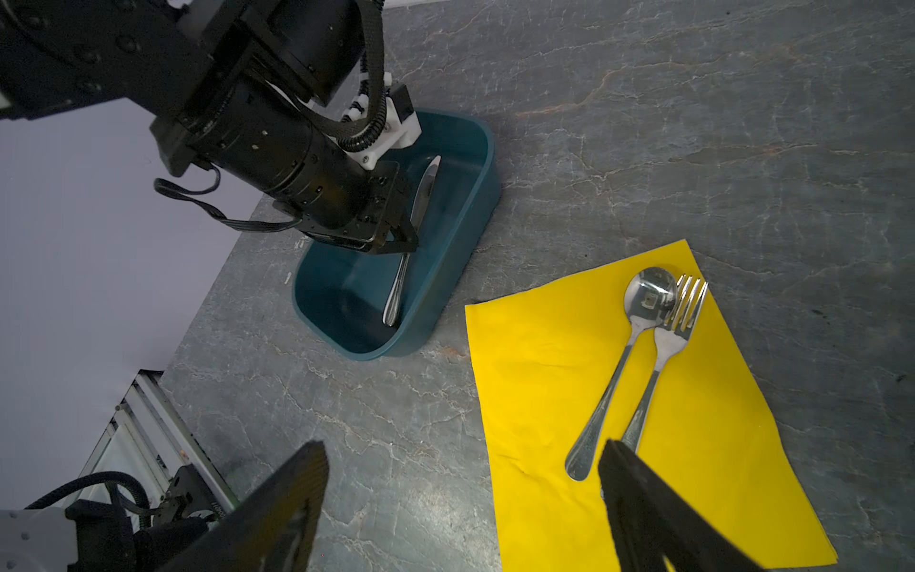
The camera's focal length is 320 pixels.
Query: Dragging the spoon located at x=618, y=377 to the left in the image: away from the centre or toward the centre?
Options: away from the centre | toward the centre
Result: toward the centre
Query: With 12 o'clock as straight ahead, which is closer to the direction of the fork located at x=663, y=356 for a viewer in front of the camera looking back at it: 9 o'clock or 3 o'clock?
Options: 3 o'clock | 9 o'clock
Result: 9 o'clock
